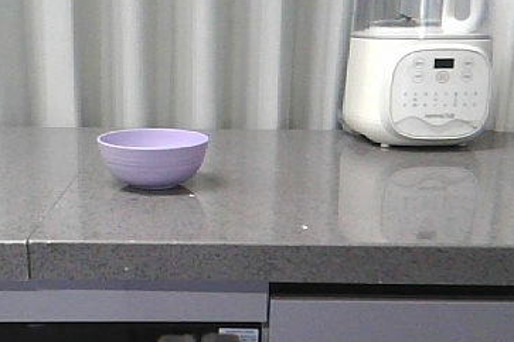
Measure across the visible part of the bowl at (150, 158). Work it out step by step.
Physical size ≈ 11.3 cm
Edge pixels: (104, 158), (203, 158)
Size in the image = 203 - 104 = 99 px
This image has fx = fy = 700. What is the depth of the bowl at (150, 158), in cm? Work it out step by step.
Depth = focal length × physical size / size in the image = 700 × 11.3 / 99 = 79.9 cm
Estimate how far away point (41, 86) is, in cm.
126.1
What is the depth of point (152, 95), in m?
1.25
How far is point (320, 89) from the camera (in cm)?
125.7
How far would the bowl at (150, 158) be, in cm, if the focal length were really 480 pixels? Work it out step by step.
Depth = focal length × physical size / size in the image = 480 × 11.3 / 99 = 54.8 cm
